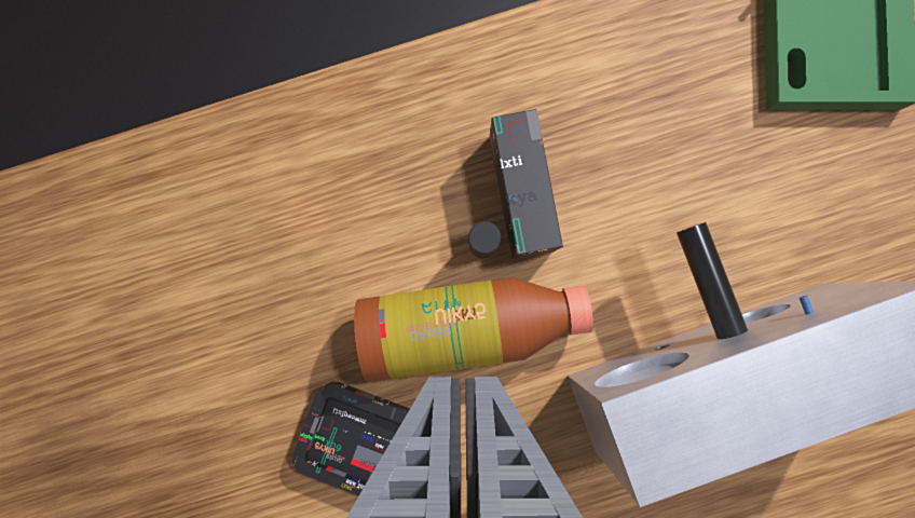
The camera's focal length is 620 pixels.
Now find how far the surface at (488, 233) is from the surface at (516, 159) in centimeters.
4.8
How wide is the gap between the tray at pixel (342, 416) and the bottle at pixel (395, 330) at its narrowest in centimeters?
1.3
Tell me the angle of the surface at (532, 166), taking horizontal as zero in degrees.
0
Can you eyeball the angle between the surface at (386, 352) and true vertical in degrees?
73
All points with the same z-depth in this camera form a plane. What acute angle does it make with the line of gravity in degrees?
86
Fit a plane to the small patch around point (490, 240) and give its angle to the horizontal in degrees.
0
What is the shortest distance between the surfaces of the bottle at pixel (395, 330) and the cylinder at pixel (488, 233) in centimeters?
1.6
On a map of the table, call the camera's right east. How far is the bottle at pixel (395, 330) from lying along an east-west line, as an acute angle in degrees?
8
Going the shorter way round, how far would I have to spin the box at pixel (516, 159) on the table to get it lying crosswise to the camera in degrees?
80
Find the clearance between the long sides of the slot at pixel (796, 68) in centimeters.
1.2
